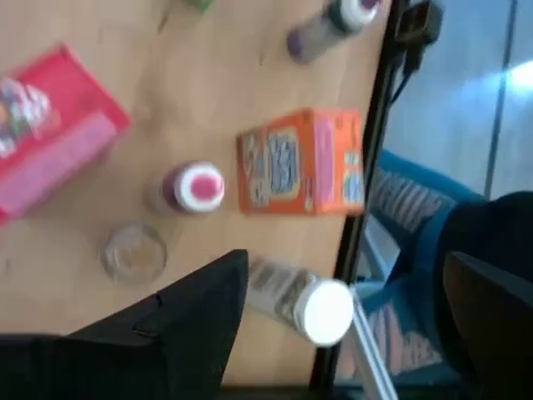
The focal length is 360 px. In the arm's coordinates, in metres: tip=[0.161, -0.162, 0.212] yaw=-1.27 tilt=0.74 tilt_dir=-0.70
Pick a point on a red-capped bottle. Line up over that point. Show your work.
Red-capped bottle: at (191, 190)
Where the gripper would land: (155, 233)
Offset right in the image ≈ -0.003 m
Offset up in the image ≈ 0.029 m
Image right, in the arm's axes = (cos(yaw), sin(yaw)) = (cos(-1.27), sin(-1.27)) = (0.296, -0.955)
Image up, in the arm's axes = (-sin(yaw), cos(yaw)) = (0.955, 0.296)
Move = offset right × image right + offset up × image up = -0.003 × (0.296, -0.955) + 0.029 × (0.955, 0.296) = (0.027, 0.011) m
Goal = tip + move = (0.161, -0.162) + (0.027, 0.011) = (0.188, -0.151) m
Distance to move = √(0.027² + 0.011²) = 0.029 m
Lined up before the move (within 0.02 m)? 0.029 ≥ 0.02, so no
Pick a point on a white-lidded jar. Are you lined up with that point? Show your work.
White-lidded jar: at (303, 302)
Where the gripper would land: (155, 233)
Offset right in the image ≈ 0.073 m
Offset up in the image ≈ -0.046 m
Image right, in the arm's axes = (cos(yaw), sin(yaw)) = (cos(-1.27), sin(-1.27)) = (0.296, -0.955)
Image up, in the arm's axes = (-sin(yaw), cos(yaw)) = (0.955, 0.296)
Move = offset right × image right + offset up × image up = 0.073 × (0.296, -0.955) + (-0.046) × (0.955, 0.296) = (-0.022, -0.083) m
Goal = tip + move = (0.161, -0.162) + (-0.022, -0.083) = (0.139, -0.245) m
Distance to move = √((-0.022)² + (-0.083)²) = 0.086 m
Lined up (within 0.02 m)? 0.086 ≥ 0.02, so no
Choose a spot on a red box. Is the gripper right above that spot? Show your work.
Red box: at (31, 132)
Where the gripper would land: (155, 233)
Offset right in the image ≈ -0.078 m
Offset up in the image ≈ 0.049 m
Image right, in the arm's axes = (cos(yaw), sin(yaw)) = (cos(-1.27), sin(-1.27)) = (0.296, -0.955)
Image up, in the arm's axes = (-sin(yaw), cos(yaw)) = (0.955, 0.296)
Move = offset right × image right + offset up × image up = -0.078 × (0.296, -0.955) + 0.049 × (0.955, 0.296) = (0.024, 0.089) m
Goal = tip + move = (0.161, -0.162) + (0.024, 0.089) = (0.185, -0.073) m
Distance to move = √(0.024² + 0.089²) = 0.092 m
Lined up (within 0.02 m)? 0.092 ≥ 0.02, so no
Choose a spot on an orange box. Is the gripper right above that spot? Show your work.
Orange box: at (303, 161)
Where the gripper would land: (155, 233)
Offset right in the image ≈ 0.066 m
Offset up in the image ≈ 0.051 m
Image right, in the arm's axes = (cos(yaw), sin(yaw)) = (cos(-1.27), sin(-1.27)) = (0.296, -0.955)
Image up, in the arm's axes = (-sin(yaw), cos(yaw)) = (0.955, 0.296)
Move = offset right × image right + offset up × image up = 0.066 × (0.296, -0.955) + 0.051 × (0.955, 0.296) = (0.068, -0.048) m
Goal = tip + move = (0.161, -0.162) + (0.068, -0.048) = (0.229, -0.210) m
Distance to move = √(0.068² + (-0.048)²) = 0.083 m
Lined up (within 0.02 m)? 0.083 ≥ 0.02, so no
